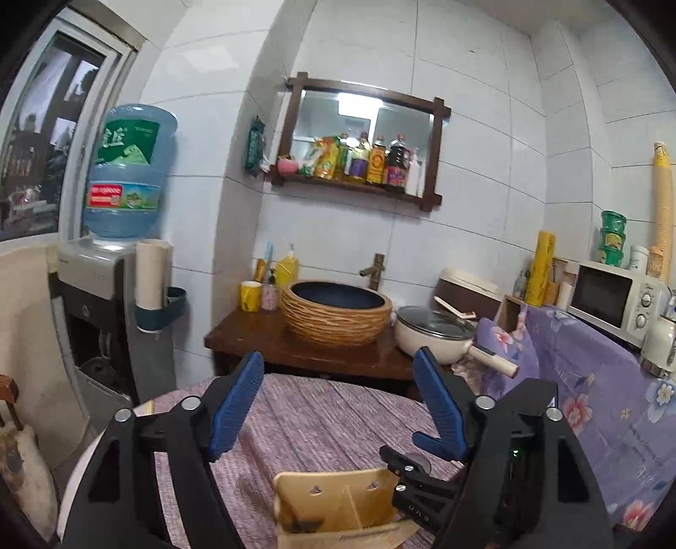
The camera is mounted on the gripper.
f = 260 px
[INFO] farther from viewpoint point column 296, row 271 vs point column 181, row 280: point column 296, row 271
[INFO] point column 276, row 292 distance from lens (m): 1.002
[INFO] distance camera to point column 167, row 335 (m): 0.731
